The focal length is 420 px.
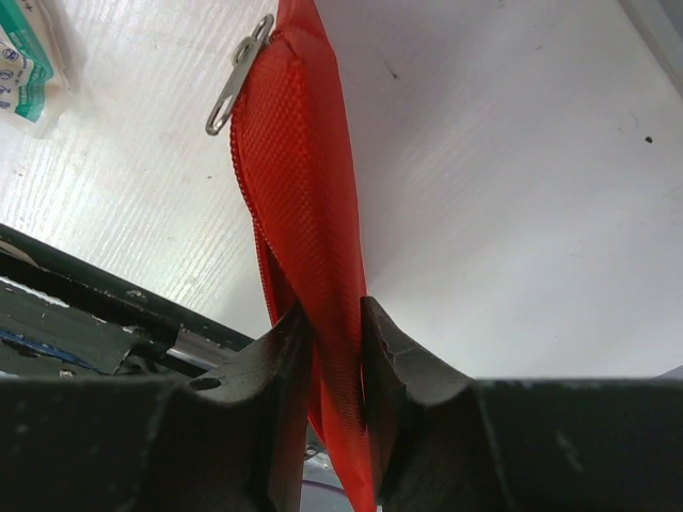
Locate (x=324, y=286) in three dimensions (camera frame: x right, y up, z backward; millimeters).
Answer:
(-5, -8, -115)

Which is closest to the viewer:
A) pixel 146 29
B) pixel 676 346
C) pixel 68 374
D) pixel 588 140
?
pixel 146 29

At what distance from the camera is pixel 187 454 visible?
0.034m

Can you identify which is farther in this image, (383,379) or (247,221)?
(247,221)

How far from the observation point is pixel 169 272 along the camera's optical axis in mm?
270

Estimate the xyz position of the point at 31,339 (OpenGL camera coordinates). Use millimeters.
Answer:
(-236, -63, -313)

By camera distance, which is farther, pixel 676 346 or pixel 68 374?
pixel 68 374

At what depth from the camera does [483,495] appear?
33mm

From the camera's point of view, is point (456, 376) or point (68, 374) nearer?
point (456, 376)

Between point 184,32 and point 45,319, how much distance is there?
0.236 meters

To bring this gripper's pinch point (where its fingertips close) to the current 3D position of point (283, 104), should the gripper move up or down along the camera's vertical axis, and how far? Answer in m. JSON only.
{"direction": "up", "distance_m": 0.052}

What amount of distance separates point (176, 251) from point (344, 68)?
0.150 metres

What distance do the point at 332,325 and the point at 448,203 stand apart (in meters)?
0.134

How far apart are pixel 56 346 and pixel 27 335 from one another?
0.068 feet

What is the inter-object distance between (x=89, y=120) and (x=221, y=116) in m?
0.068

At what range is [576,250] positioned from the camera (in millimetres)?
248

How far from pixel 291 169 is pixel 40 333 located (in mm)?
308

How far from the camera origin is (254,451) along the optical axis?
0.186ft

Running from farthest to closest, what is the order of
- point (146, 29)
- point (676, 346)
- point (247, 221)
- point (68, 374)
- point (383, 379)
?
1. point (68, 374)
2. point (676, 346)
3. point (247, 221)
4. point (146, 29)
5. point (383, 379)

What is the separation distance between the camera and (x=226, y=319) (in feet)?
0.977

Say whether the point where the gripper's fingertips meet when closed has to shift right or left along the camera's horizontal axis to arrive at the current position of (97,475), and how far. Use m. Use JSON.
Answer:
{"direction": "left", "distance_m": 0.016}

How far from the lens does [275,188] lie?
10.6cm

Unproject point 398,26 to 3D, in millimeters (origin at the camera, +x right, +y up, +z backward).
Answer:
(24, 98, -175)

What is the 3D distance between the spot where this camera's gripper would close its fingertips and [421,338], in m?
0.172

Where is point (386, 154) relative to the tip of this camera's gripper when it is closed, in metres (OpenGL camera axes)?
(0.025, 0.070, -0.063)

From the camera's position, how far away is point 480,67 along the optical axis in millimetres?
184

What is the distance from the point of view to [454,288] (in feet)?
0.891
